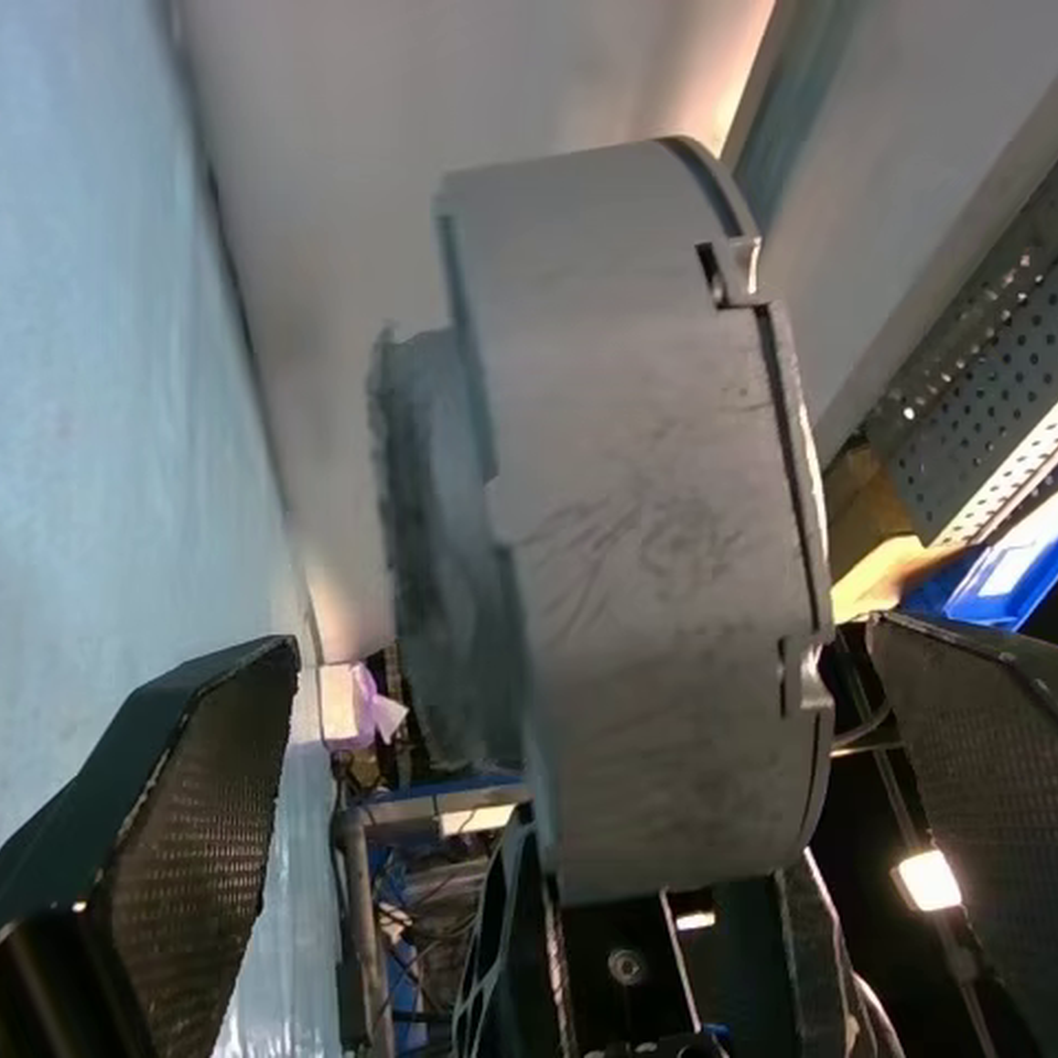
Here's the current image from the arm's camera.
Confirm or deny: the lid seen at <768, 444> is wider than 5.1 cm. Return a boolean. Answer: false
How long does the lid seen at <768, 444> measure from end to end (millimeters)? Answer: That's around 88 mm.
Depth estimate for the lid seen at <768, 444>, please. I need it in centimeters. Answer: Close to 9 cm.
